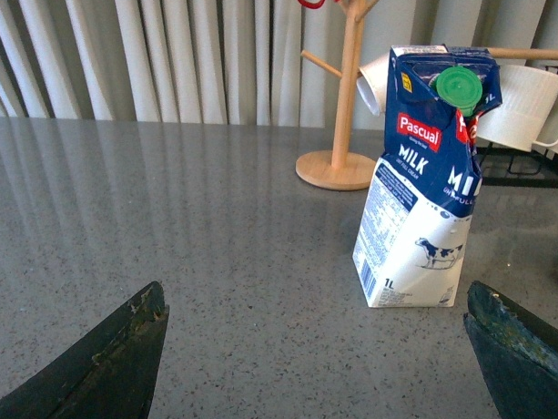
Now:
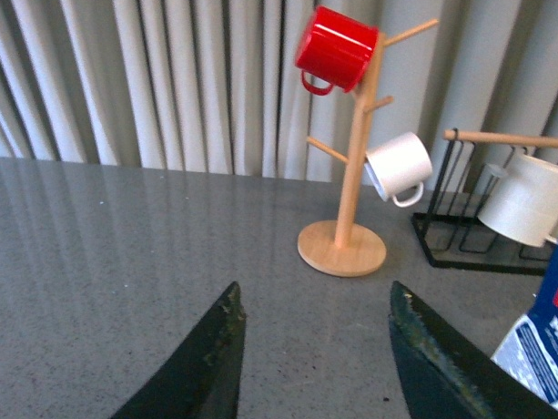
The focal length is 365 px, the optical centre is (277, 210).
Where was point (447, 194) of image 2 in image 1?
hidden
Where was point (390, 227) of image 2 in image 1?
hidden
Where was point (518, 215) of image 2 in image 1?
[506, 120]
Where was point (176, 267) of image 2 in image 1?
[178, 188]
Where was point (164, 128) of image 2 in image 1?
[158, 77]
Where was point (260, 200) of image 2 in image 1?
[256, 141]
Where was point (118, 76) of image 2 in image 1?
[110, 25]
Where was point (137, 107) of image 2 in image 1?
[131, 56]
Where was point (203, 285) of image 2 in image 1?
[206, 200]
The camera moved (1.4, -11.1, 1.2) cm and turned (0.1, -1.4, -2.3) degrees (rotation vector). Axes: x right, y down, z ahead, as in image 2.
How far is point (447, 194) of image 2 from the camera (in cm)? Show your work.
In image 1: hidden, so can't triangulate
Depth ≈ 70.1 cm
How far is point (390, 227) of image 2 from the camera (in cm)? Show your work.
In image 1: hidden, so can't triangulate
Depth ≈ 60.7 cm
